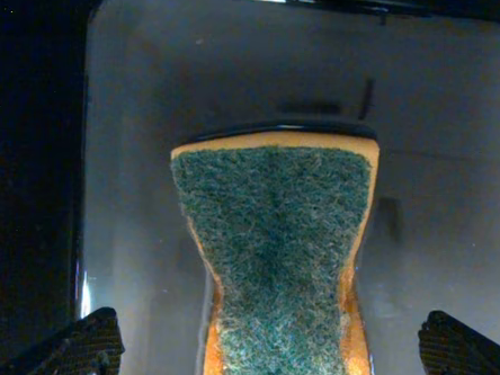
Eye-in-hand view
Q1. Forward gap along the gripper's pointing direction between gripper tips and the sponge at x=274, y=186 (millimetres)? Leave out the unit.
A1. 19

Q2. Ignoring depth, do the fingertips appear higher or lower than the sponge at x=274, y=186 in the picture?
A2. Lower

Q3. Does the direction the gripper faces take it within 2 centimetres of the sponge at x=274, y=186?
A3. No

